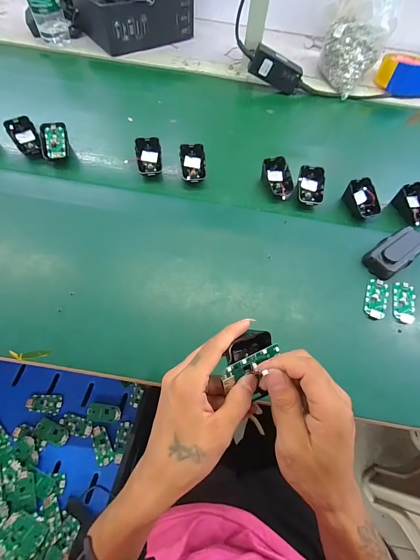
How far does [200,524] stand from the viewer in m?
0.389

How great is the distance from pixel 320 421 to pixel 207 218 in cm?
34.4

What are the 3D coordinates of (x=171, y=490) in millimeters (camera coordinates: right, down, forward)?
(-30, 162, 213)

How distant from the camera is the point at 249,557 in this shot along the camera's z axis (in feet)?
1.211

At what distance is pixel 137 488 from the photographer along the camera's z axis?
220mm

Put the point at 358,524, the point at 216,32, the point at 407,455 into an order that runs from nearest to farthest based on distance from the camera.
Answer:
1. the point at 358,524
2. the point at 216,32
3. the point at 407,455

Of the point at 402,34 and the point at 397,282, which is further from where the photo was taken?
the point at 402,34

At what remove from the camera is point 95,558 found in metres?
0.225

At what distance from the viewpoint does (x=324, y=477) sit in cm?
20.5

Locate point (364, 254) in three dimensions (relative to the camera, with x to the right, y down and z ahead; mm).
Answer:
(246, -41, 442)

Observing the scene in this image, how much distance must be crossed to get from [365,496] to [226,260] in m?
1.010

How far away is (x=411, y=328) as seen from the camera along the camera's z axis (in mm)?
402

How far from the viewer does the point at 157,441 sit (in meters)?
0.224

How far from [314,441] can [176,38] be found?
0.916 m

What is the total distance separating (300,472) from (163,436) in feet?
0.355

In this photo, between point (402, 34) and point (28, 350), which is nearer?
point (28, 350)

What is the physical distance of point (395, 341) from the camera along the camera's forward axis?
39.7 centimetres

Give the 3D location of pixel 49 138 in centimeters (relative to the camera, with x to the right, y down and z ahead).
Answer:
(-28.3, -24.9, 48.9)

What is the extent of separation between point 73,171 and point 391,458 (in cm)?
129.0

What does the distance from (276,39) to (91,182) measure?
70.0 centimetres

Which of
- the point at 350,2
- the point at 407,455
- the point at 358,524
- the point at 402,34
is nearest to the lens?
the point at 358,524

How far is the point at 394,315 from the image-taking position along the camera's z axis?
407mm
